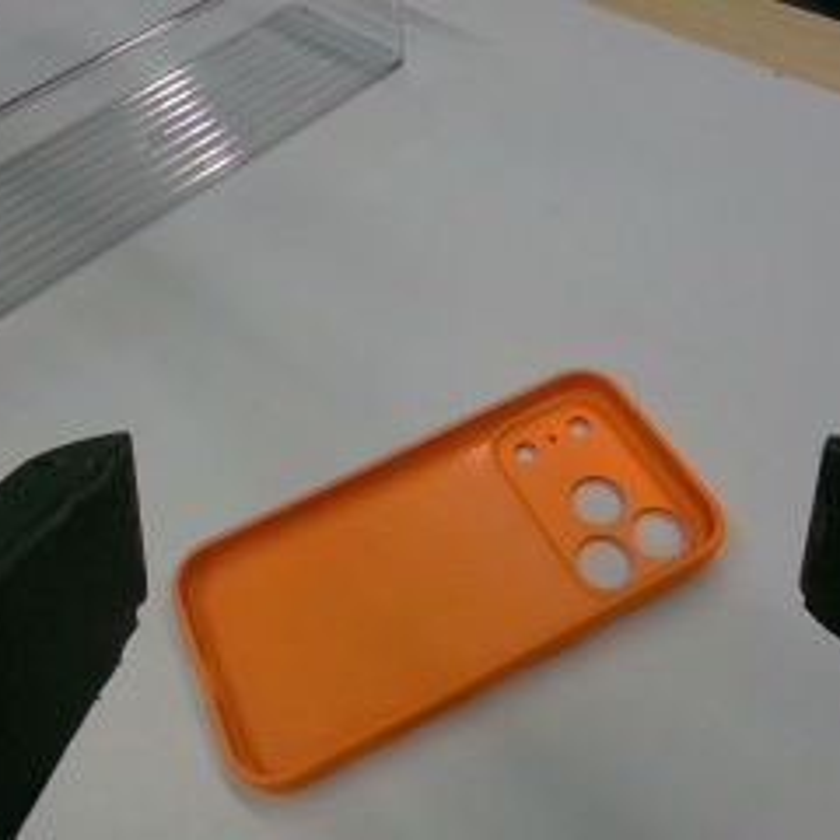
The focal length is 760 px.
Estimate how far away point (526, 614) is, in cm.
21.8
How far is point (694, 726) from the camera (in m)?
0.199
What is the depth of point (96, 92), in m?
0.386
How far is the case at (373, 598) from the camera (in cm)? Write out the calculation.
Actual size ≈ 15.5 cm
Endpoints: (205, 689), (667, 441)
Size in pixels = √((667 − 205)² + (689 − 441)²) = 524 px
Depth = focal length × actual size ÷ size in pixels = 760 × 15.5 ÷ 524 = 22.5 cm
